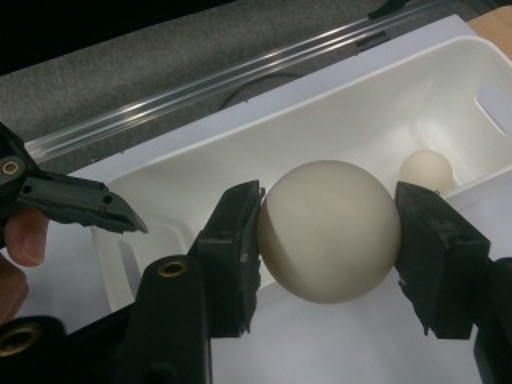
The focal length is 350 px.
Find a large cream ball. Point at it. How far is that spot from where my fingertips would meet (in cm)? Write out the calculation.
Where the fingertips would meet: pixel (319, 211), depth ~ 11.2 cm
Large cream ball: pixel (301, 237), depth ~ 8.7 cm
Forward = object depth - fingertip depth = 8.7 - 11.2 = -2.5 cm
Right of the fingertips ~ -0.6 cm
Down from the fingertips ~ 0.5 cm
Distance = sqrt(forward**2 + right**2 + down**2) = sqrt((-2.5)**2 + (-0.6)**2 + 0.5**2) = 2.6 cm
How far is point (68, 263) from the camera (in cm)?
28.2
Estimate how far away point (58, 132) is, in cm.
111.2
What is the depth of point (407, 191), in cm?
9.5
